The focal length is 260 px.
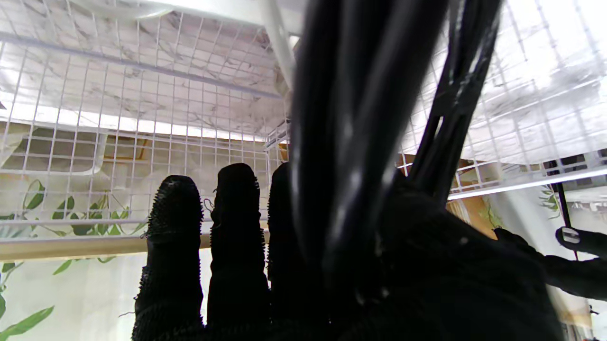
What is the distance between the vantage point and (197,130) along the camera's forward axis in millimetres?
435

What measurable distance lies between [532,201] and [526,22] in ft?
4.189

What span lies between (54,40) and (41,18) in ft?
0.084

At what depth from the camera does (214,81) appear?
0.298 meters

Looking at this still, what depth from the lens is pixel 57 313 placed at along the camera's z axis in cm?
46.6

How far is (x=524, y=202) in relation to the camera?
3.758ft

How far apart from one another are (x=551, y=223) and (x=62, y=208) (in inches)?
67.18

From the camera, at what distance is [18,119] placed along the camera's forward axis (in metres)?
0.358

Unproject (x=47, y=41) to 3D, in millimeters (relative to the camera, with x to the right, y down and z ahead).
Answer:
(-218, -116, 223)

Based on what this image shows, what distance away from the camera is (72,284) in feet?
1.601

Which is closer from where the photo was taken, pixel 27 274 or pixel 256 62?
pixel 256 62

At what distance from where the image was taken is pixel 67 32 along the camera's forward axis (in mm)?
217

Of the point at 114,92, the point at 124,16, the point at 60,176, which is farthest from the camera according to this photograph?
the point at 60,176

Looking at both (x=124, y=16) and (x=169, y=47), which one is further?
(x=169, y=47)

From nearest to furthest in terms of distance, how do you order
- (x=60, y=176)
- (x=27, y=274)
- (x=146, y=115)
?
(x=146, y=115) → (x=27, y=274) → (x=60, y=176)

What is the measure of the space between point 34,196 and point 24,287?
0.577 feet

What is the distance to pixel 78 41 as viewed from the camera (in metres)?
0.228

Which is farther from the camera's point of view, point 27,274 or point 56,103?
point 27,274

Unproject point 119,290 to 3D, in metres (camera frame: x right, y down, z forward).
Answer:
(-0.350, 0.231, 0.508)

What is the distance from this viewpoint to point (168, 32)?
0.226m

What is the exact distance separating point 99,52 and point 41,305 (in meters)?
0.504

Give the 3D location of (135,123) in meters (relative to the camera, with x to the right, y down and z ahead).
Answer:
(-0.246, -0.076, 0.395)

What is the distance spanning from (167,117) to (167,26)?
0.187 meters
